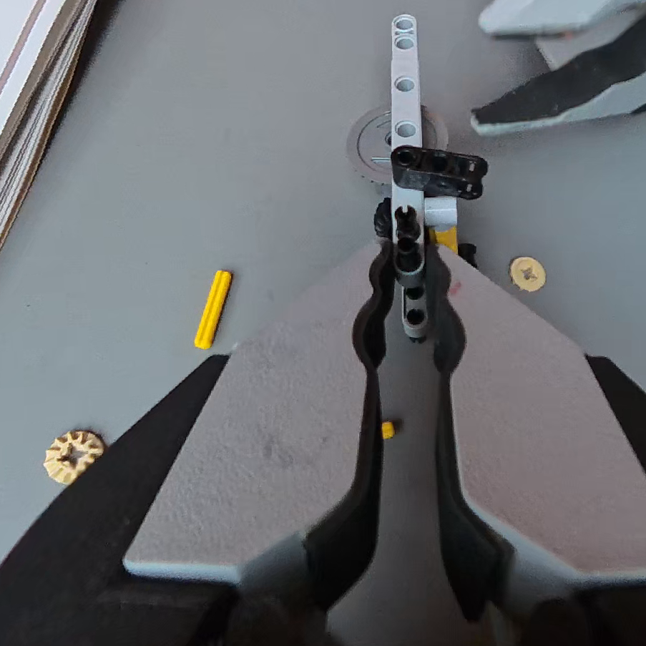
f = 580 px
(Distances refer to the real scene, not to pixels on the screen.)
[INFO] d(the spot at pixel (28, 125), the spot at pixel (112, 163)): 1 inch.
[INFO] the spot at pixel (167, 42) depth beyond the spot at pixel (403, 72): 2 inches.
[INFO] depth to the spot at pixel (368, 420): 3 inches.
[INFO] the spot at pixel (245, 154) z-depth: 8 inches.
[INFO] the spot at pixel (28, 125) distance from viewpoint: 7 inches.
[INFO] range the spot at pixel (167, 42) to the spot at pixel (368, 420): 7 inches.
[INFO] camera range to the spot at pixel (112, 163): 7 inches.
